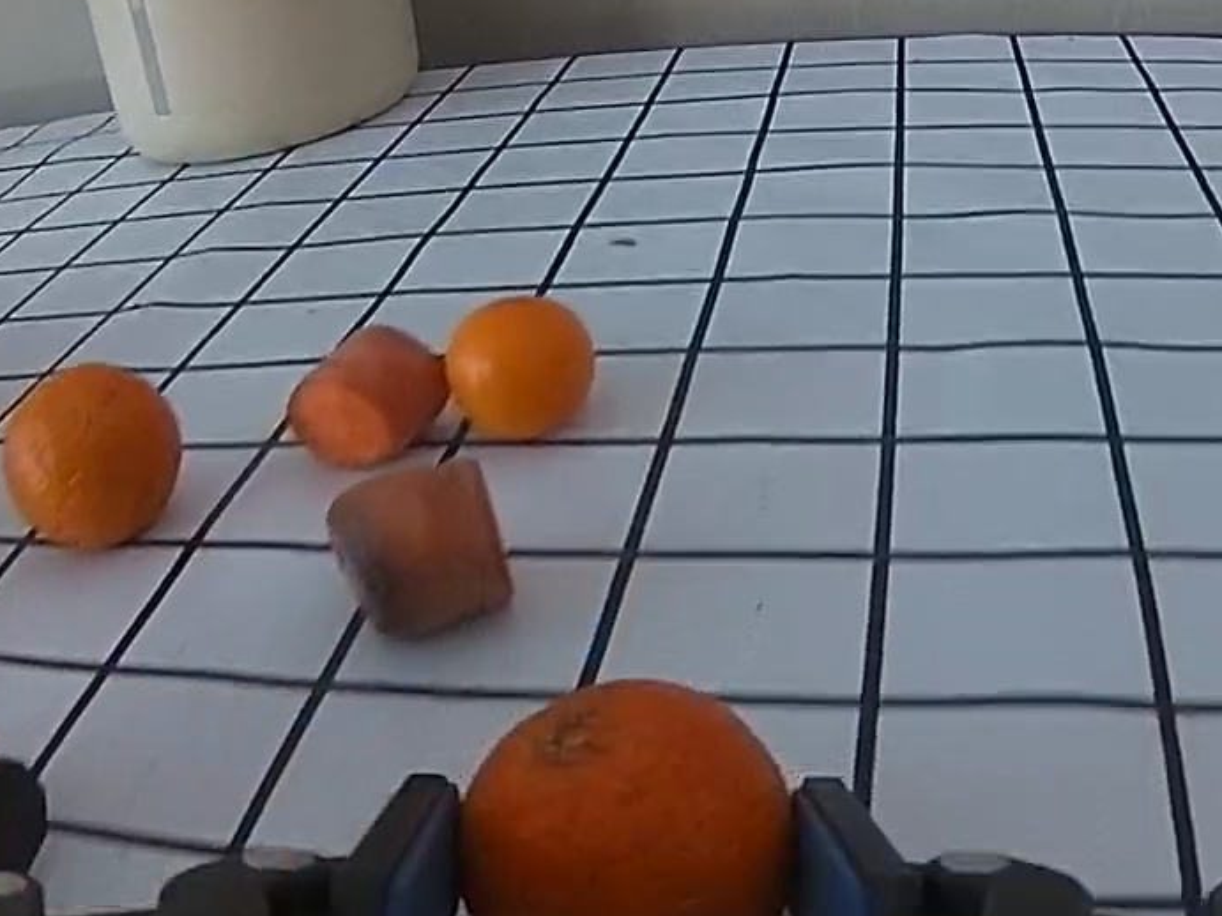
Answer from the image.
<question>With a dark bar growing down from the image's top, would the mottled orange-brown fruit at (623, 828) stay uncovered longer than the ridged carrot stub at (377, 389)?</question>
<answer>Yes.</answer>
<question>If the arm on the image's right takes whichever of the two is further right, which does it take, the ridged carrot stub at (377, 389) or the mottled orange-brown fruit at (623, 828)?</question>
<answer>The mottled orange-brown fruit.</answer>
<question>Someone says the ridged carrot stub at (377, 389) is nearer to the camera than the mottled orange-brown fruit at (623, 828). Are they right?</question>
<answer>No.</answer>
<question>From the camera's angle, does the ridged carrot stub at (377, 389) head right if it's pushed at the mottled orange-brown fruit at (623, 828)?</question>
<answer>Yes.</answer>
